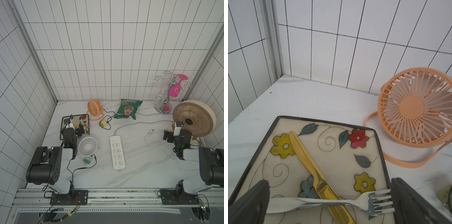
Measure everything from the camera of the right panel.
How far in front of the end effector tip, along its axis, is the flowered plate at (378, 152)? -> 11.5 cm.
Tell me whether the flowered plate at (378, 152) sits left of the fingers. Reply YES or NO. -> NO.
